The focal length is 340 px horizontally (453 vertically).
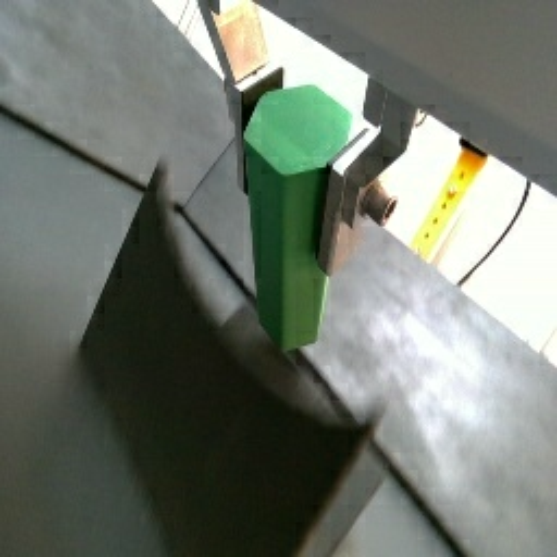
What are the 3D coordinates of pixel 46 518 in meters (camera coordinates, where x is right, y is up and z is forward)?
(-0.065, -0.052, 0.098)

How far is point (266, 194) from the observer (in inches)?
4.90

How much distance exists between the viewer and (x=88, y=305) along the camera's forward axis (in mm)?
185

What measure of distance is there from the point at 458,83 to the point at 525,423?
340 mm

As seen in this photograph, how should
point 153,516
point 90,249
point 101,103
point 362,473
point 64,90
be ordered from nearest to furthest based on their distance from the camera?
1. point 153,516
2. point 362,473
3. point 90,249
4. point 64,90
5. point 101,103

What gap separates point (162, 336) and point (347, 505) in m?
0.111

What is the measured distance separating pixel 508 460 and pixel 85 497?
0.326 meters

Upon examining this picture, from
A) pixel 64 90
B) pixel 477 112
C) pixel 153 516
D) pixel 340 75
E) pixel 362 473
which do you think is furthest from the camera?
pixel 340 75

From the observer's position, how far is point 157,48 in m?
0.461

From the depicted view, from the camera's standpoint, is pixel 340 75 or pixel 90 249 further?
pixel 340 75

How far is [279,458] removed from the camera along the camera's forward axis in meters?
0.098

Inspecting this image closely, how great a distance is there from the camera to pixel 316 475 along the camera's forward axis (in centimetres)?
9.2

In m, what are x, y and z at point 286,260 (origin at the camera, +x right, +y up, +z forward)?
(0.006, 0.006, 0.137)

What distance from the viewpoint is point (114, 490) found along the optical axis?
118 mm

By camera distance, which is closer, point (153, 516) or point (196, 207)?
point (153, 516)

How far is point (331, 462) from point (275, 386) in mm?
23

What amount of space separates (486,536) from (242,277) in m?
0.290

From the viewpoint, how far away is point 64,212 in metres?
0.248

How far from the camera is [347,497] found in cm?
17.0

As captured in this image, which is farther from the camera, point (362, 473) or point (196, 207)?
point (196, 207)

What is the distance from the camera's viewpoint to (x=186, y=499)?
114 mm

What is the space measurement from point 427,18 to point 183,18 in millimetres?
1008

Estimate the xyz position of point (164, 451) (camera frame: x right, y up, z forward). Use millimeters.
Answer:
(-39, -46, 123)
